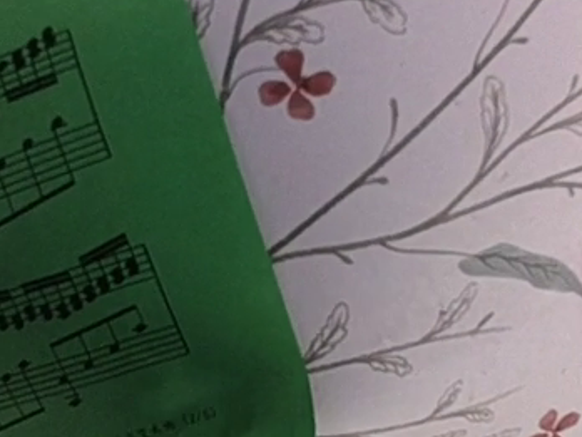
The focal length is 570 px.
3D dist the spot at (x=377, y=106) to the spot at (x=34, y=84): 6.0 centimetres
distance the spot at (x=328, y=126) to the spot at (x=107, y=317): 5.3 centimetres
the spot at (x=377, y=106) range from camera: 9.8 centimetres
the spot at (x=137, y=349) camera depth: 10.4 centimetres
sensor-to-spot at (x=519, y=64) distance: 10.0 centimetres
the spot at (x=34, y=84) depth: 8.9 centimetres
